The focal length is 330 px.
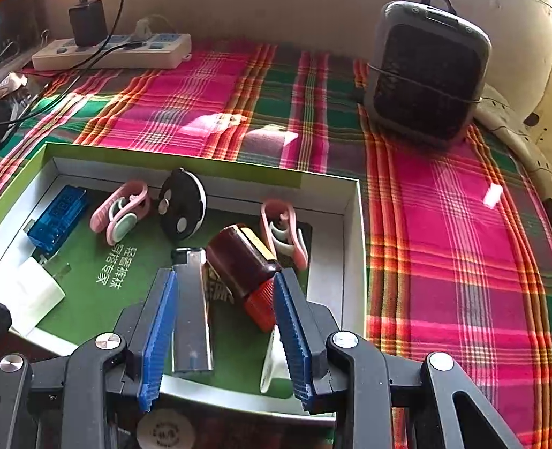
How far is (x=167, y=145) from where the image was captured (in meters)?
0.271

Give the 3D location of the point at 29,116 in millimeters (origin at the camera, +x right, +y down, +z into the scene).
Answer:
(-269, -117, 275)

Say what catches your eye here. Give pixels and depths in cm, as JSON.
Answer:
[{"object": "silver lighter", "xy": [190, 312], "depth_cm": 16.8}, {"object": "dark red bottle", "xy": [243, 264], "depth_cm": 16.9}, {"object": "white round cap", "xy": [166, 431], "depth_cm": 12.2}]

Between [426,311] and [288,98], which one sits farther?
[288,98]

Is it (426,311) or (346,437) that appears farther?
(426,311)

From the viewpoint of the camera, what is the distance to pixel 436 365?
0.074 m

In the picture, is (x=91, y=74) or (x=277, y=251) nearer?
(x=277, y=251)

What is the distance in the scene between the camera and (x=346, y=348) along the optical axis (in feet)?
0.269

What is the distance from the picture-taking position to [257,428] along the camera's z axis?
144 millimetres

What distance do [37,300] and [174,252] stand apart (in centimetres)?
8.9

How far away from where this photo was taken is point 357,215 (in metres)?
0.195

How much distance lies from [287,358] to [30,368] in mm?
72

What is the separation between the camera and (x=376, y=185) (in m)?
0.266

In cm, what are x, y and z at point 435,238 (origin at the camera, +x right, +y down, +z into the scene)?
(12.4, 1.3, 23.3)

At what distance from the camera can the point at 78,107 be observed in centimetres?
30.3

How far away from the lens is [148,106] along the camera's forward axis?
31.0cm

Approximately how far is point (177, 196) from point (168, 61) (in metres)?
0.258

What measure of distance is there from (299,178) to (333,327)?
0.133 metres
